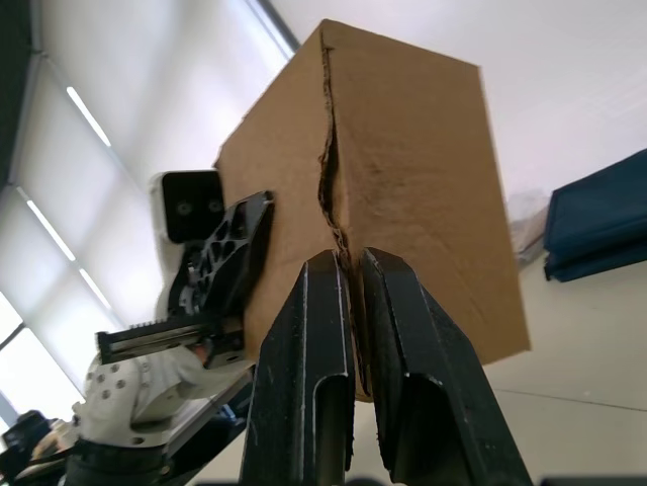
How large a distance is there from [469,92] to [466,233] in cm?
5.3

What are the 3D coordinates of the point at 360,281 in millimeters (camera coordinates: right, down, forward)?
(9, 11, 100)

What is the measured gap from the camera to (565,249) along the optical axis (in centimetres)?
47.5

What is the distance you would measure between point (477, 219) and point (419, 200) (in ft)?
0.091

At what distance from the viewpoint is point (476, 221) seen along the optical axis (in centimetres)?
13.2

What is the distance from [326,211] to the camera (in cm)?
10.8

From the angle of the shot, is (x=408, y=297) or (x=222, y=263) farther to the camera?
(x=222, y=263)

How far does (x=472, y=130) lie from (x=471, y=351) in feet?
0.320

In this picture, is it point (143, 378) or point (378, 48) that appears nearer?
point (378, 48)

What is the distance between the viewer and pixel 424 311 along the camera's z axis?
0.227ft

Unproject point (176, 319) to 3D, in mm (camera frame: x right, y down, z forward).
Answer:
(-60, 33, 163)

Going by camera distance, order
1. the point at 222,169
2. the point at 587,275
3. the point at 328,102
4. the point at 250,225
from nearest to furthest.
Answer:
the point at 328,102 → the point at 250,225 → the point at 222,169 → the point at 587,275

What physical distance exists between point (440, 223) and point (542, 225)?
56.5 centimetres

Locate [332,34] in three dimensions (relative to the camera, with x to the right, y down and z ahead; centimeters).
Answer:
(0.3, -5.7, 11.0)

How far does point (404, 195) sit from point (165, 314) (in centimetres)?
14.1

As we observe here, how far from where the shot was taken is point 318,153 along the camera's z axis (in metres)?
0.109

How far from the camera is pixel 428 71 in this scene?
0.131 meters

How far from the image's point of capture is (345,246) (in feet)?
0.337

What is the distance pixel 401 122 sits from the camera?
119 millimetres

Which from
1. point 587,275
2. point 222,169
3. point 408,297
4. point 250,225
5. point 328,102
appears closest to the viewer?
point 408,297

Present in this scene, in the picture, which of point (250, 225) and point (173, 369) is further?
point (173, 369)

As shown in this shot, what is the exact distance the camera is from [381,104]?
0.115 metres

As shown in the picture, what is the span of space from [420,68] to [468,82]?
26 millimetres
